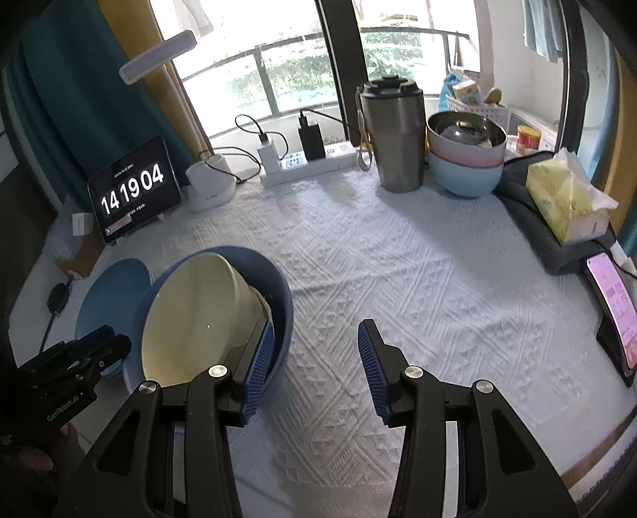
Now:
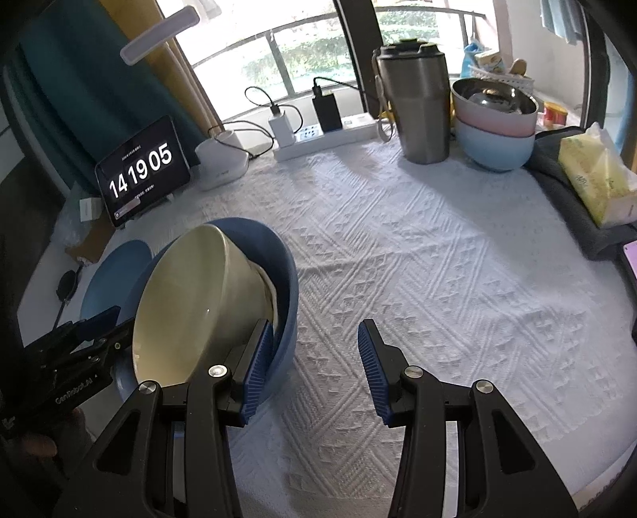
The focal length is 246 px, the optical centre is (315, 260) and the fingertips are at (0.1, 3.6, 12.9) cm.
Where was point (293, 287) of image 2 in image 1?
[288, 304]
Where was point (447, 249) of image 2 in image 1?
[416, 272]
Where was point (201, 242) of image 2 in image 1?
[206, 269]
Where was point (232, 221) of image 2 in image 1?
[230, 249]
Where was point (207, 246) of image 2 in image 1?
[214, 272]
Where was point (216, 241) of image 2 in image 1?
[222, 269]
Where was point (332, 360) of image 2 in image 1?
[318, 368]
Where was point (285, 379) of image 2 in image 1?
[279, 385]
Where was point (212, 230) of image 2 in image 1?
[216, 258]
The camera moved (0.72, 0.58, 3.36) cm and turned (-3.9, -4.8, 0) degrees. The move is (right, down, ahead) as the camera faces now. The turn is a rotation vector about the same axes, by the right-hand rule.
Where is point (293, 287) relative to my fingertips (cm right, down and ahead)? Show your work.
Match in image 1: (288, 304)
Lens distortion: small
Corrected for the turn = (288, 304) rotated by (3.9, 4.8, 0) degrees = (309, 287)
Parallax in x = 309 - 293 = 16 px
Pixels from centre = 309 - 315 = -6 px
Depth = (focal length * move right - pixels from centre * move ahead) / parallax = (246 * 0.72 - (-6) * 3.36) / 16 = (177.12 - (-20.16)) / 16 = 197.28 / 16 = 12.3 cm
Right of the camera = (x - centre x) * depth / focal length = (293 - 315) * 12.3 / 246 = -1.1 cm
Down from the camera = (y - centre y) * depth / focal length = (287 - 260) * 12.3 / 246 = 1.4 cm
From the fingertips = (right, down, depth) - fingertips = (-1.1, 1.4, 12.3) - (0.1, 3.6, 12.9) = (-1.2, -2.2, -0.6) cm
Would the fingertips close on that exact spot? no
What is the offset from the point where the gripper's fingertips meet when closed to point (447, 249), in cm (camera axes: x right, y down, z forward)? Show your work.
Match in image 1: (416, 272)
Lens distortion: too large to triangulate
Estimated depth ≈ 20.4 cm
Right of the camera ≈ 12.2 cm
Down from the camera ≈ -1.0 cm
From the fingertips = (right, down, depth) - fingertips = (12.2, -1.0, 20.4) - (0.1, 3.6, 12.9) = (12.1, -4.6, 7.5) cm
Would the fingertips close on that exact spot? no
